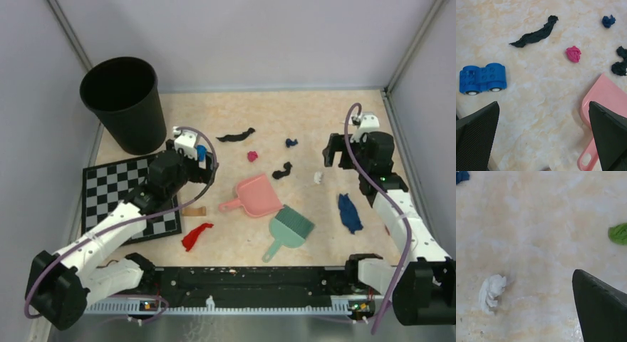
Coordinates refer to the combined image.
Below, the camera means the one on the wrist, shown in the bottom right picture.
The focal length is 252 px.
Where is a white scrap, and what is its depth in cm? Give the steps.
Position in the image: (492, 292)
Endpoints: (483, 310), (498, 275)
Span in pixels = sqrt((498 - 483)^2 + (310 - 275)^2) = 38 px
Physical span: about 4.4 cm
Distance = focal length * physical span / span in pixels = 252 * 4.4 / 38 = 29.2 cm
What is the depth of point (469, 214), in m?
0.33
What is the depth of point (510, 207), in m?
0.33
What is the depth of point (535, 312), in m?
0.29
